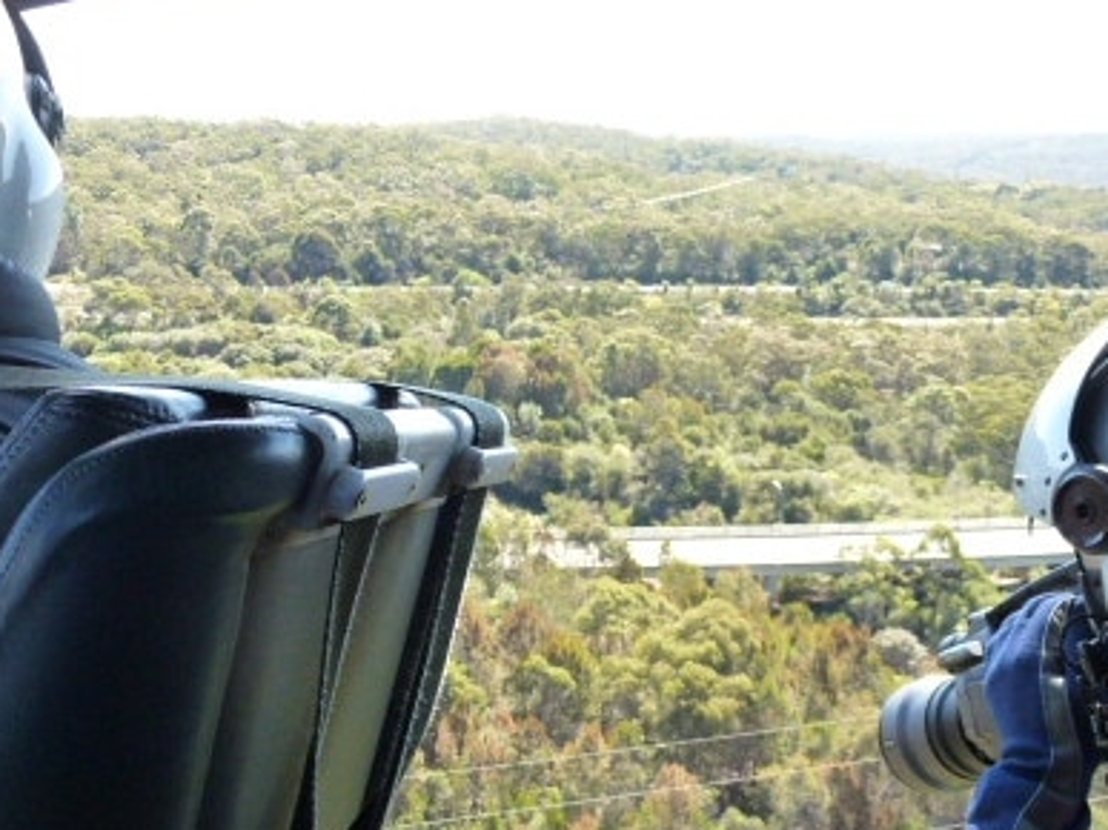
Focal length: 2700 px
Prompt: What's the actual width across the camera lens seen at 937,731? Reply in plain English.
Response: Something like 0.09 metres.

Prompt: Please tell me the depth of the camera lens seen at 937,731 as seen from the camera. Reply in plain English.
Response: About 1.97 metres.

